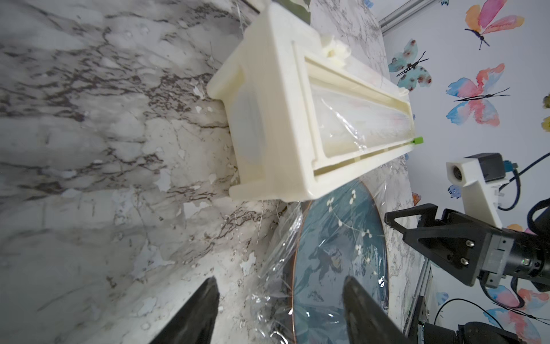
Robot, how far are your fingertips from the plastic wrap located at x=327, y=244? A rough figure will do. around 125mm
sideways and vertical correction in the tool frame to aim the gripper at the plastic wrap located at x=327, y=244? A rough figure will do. 54mm right / 67mm down
